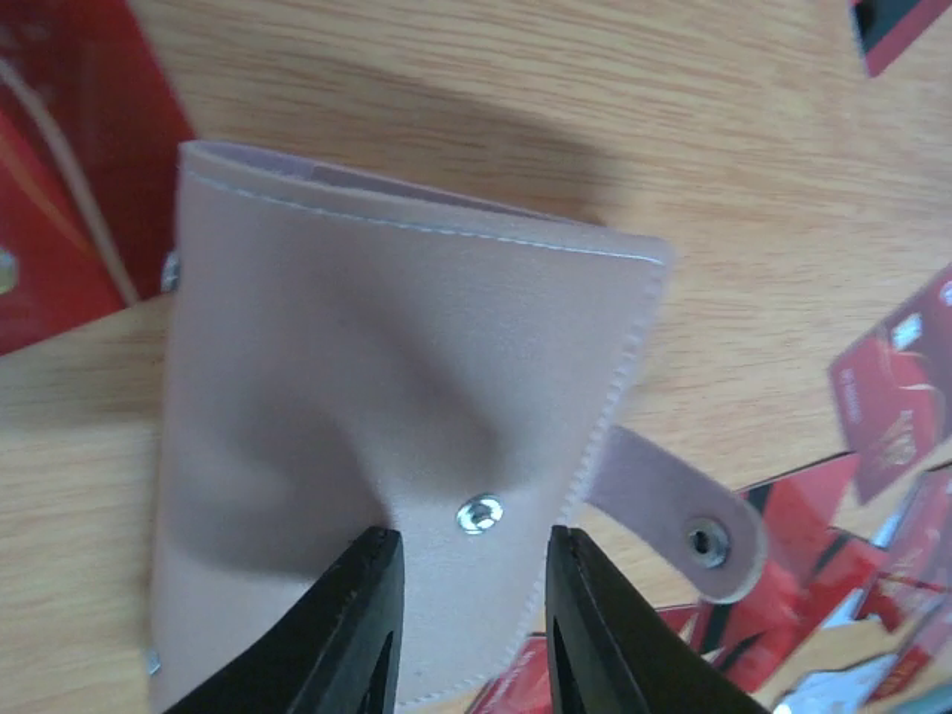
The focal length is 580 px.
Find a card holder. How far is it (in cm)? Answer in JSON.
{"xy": [405, 357], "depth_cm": 8.2}
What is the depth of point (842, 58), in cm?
11.2
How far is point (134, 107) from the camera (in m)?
0.073
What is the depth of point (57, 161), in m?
0.073
